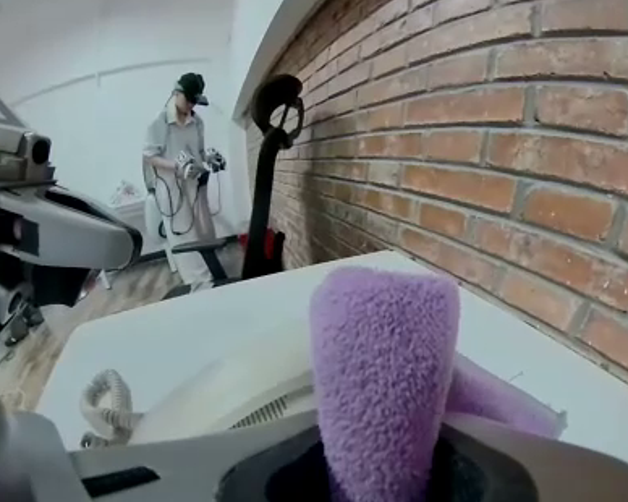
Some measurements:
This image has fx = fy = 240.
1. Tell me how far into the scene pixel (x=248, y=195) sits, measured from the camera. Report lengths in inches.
~120 inches
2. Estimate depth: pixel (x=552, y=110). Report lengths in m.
~0.17 meters
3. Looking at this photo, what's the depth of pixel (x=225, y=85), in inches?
~102 inches
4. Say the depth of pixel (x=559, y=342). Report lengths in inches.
~7 inches
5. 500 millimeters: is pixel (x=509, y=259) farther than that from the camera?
No
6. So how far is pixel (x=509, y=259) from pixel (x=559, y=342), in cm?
~13 centimeters
